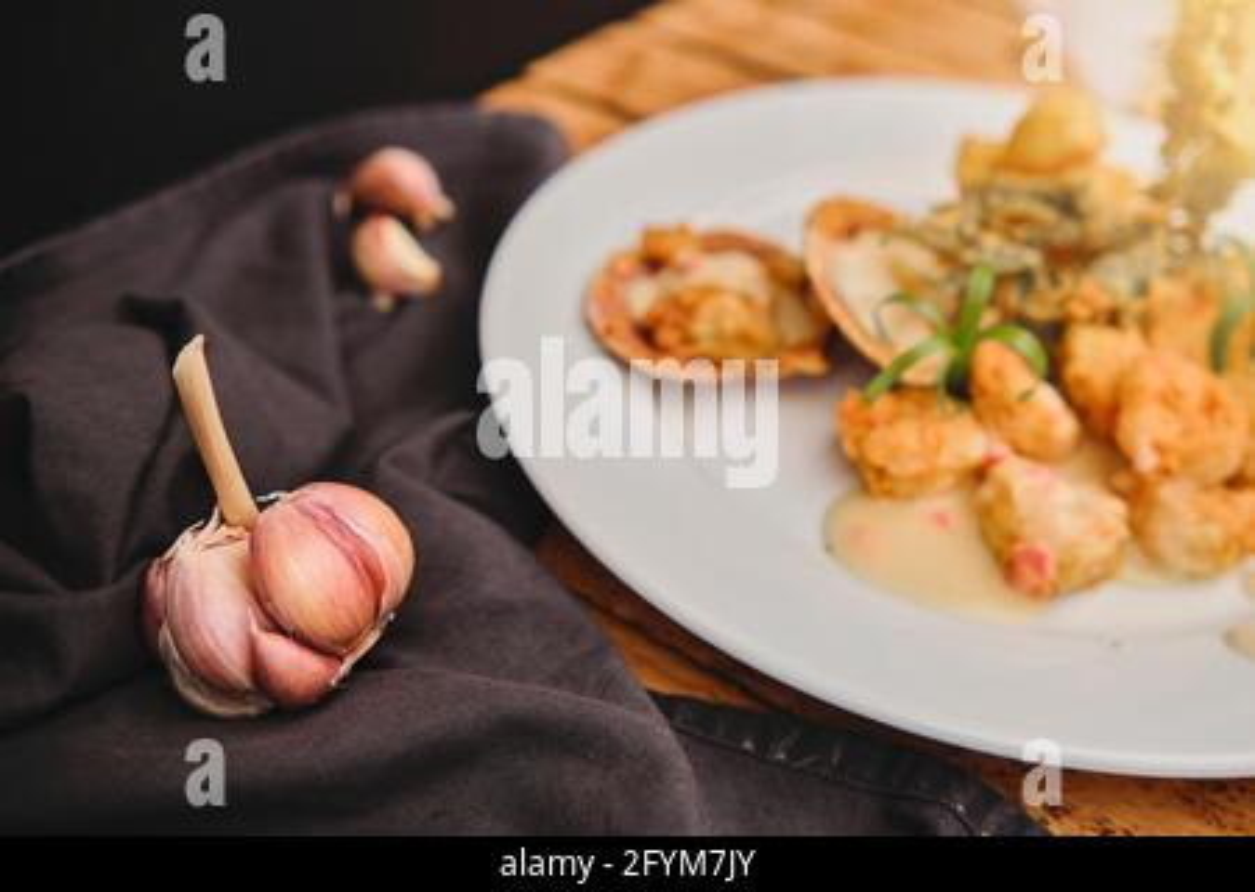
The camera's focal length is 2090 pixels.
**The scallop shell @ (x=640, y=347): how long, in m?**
0.066 metres

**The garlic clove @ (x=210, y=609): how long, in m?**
0.034 metres

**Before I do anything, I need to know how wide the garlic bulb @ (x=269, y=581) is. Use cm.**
5.9 centimetres

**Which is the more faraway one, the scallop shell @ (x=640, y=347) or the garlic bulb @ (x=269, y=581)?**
the scallop shell

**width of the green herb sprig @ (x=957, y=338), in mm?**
47 millimetres

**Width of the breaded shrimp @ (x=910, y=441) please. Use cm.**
3.9 centimetres

